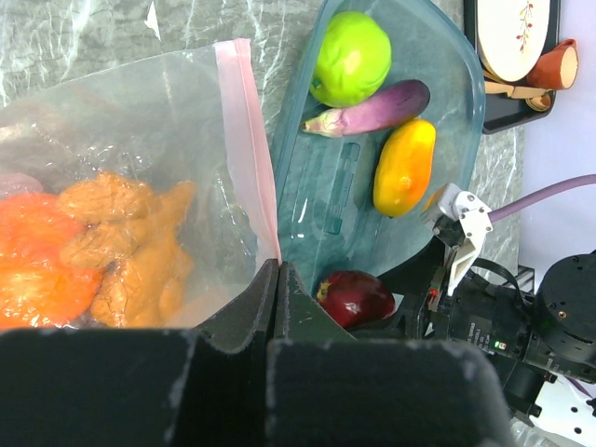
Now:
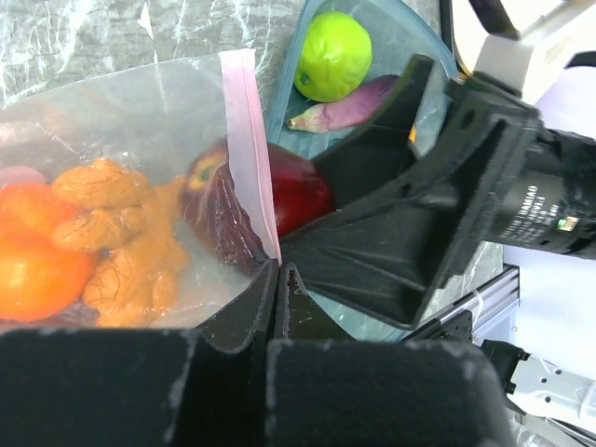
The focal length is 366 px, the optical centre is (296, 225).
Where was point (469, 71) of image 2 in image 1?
[492, 69]
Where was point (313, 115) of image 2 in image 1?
[329, 119]
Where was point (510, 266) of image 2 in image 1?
[525, 268]
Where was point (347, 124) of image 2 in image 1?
[363, 130]
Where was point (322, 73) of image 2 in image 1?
[335, 78]
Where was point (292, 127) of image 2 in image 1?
[306, 130]
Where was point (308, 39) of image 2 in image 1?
[324, 42]
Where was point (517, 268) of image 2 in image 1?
[532, 271]
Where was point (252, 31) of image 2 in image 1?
[265, 29]
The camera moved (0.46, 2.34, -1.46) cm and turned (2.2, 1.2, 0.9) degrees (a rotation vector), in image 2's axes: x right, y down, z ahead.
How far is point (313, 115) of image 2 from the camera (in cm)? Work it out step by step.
In image 1: (329, 119)
Lens distortion: small
Corrected for the turn = (329, 119) rotated by (-2.2, -1.2, -0.9) degrees = (319, 134)
Disparity in y = 134 - 115 = 19 px
Pixels from centre = 134 - 225 = -91 px
Depth = (focal length * move down - pixels from centre * move ahead) / disparity = (366 * 2.34 - (-91) * (-1.46)) / 19 = (856.44 - 132.86) / 19 = 723.58 / 19 = 38.1 cm
